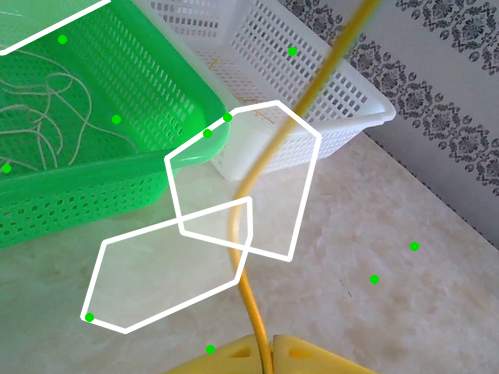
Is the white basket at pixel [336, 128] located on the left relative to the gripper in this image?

no

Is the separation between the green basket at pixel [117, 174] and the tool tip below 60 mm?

no

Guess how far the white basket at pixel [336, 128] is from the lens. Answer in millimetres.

348 mm

